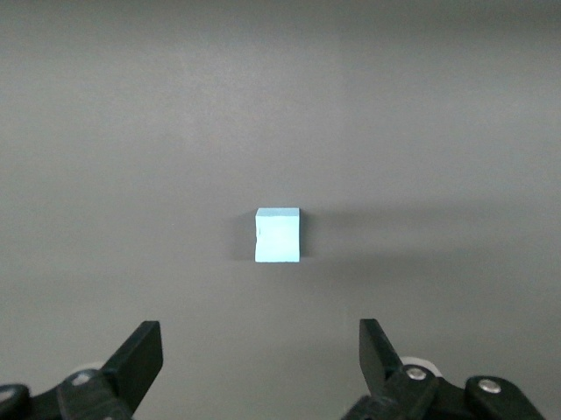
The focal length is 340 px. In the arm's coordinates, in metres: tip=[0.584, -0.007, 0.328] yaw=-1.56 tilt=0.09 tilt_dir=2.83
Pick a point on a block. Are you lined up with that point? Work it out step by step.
Block: at (277, 223)
Spot straight below the gripper: (281, 225)
Error right in the image ≈ -0.005 m
Error up in the image ≈ 0.002 m
Image right, in the arm's axes = (cos(yaw), sin(yaw)) = (cos(-1.56), sin(-1.56)) = (0.011, -1.000)
Image up, in the arm's axes = (-sin(yaw), cos(yaw)) = (1.000, 0.011)
Move = error right × image right + error up × image up = -0.005 × (0.011, -1.000) + 0.002 × (1.000, 0.011) = (0.002, 0.005) m
Goal = tip + move = (0.584, -0.007) + (0.002, 0.005) = (0.586, -0.002) m
Distance to move = √(0.002² + 0.005²) = 0.005 m
Lined up (within 0.02 m)? 0.005 < 0.02, so yes
